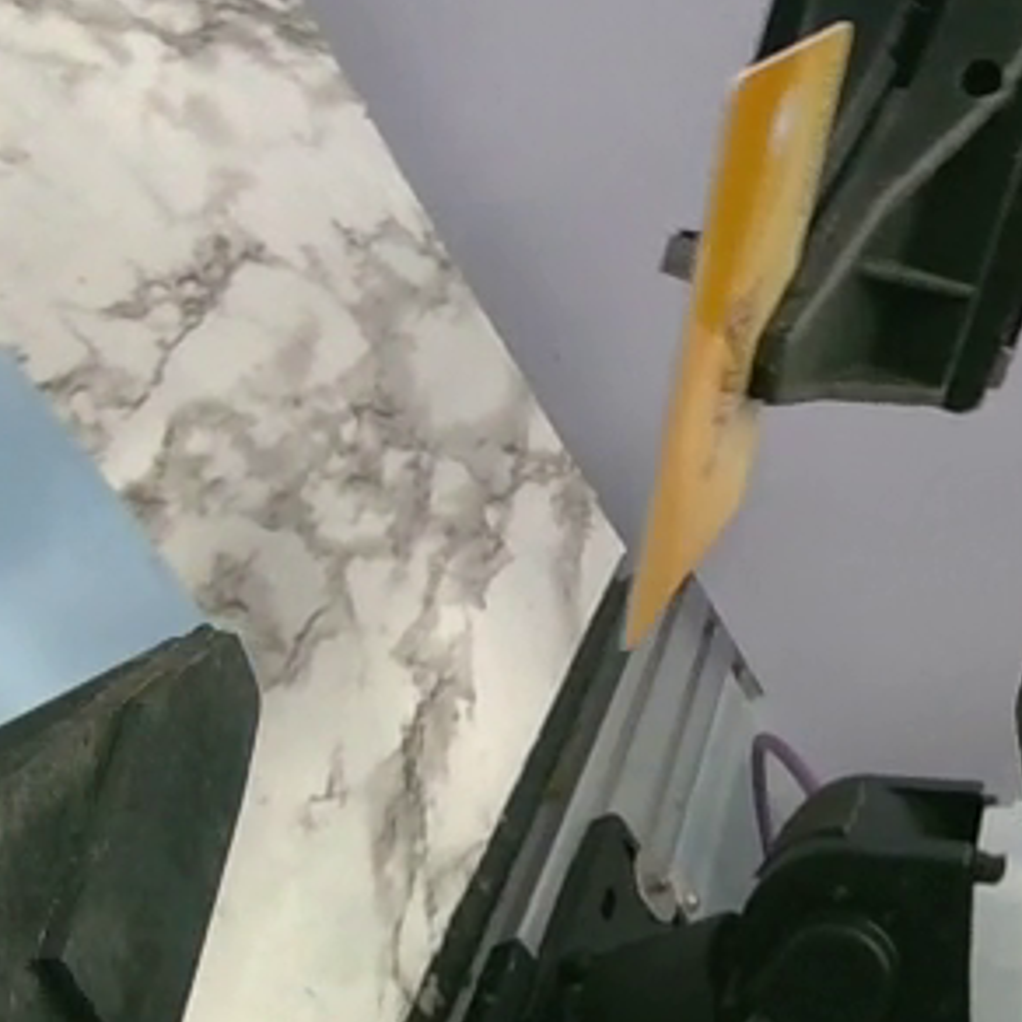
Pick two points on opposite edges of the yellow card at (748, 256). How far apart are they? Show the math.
Physical size ≈ 8.0 cm
Opposite edges: (670, 600), (796, 47)
Size in the image = sqrt((796 - 670)^2 + (600 - 47)^2) = 567 px
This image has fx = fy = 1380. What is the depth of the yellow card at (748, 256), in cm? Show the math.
Depth = focal length * physical size / size in the image = 1380 * 8.0 / 567 = 19.5 cm
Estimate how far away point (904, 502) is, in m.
0.690
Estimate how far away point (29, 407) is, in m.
0.310
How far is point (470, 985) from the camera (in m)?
0.417
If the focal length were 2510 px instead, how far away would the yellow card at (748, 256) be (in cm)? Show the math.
Depth = focal length * physical size / size in the image = 2510 * 8.0 / 567 = 35.4 cm
